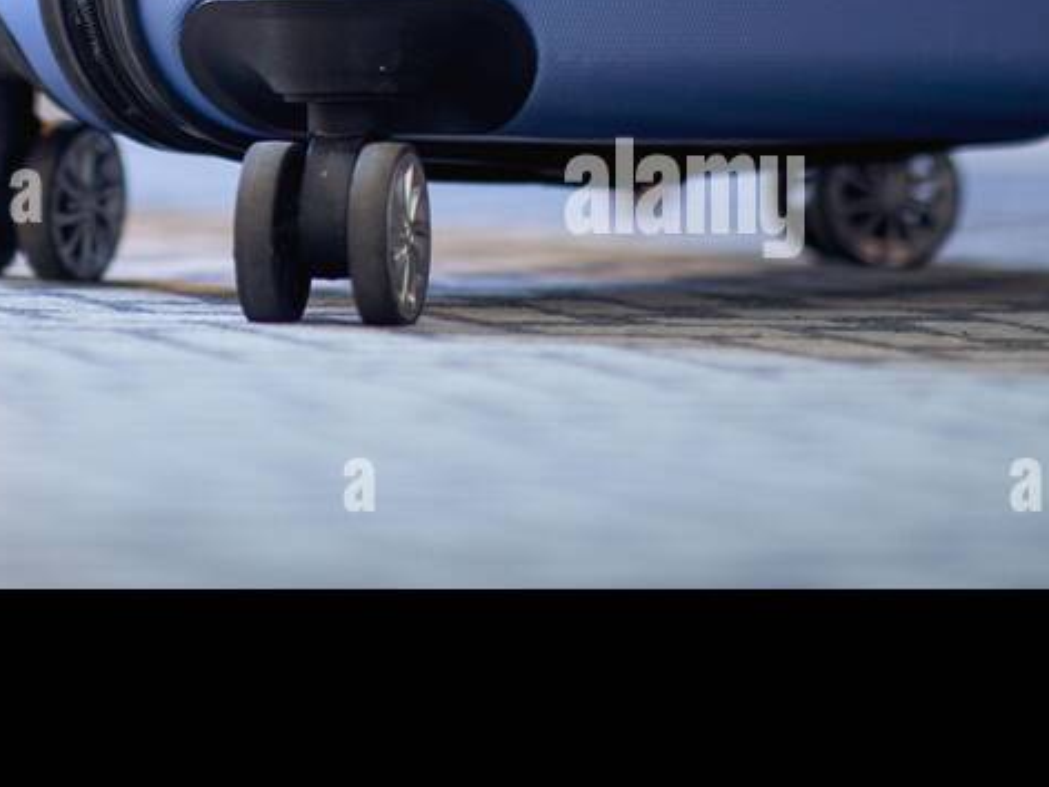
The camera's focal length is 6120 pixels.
the spinner caster wheel near 334,227 width: 5 cm
the spinner caster wheel near 334,227 depth (from camera): 182 cm
measured depth of the suitcase wheel near 30,207: 195 cm
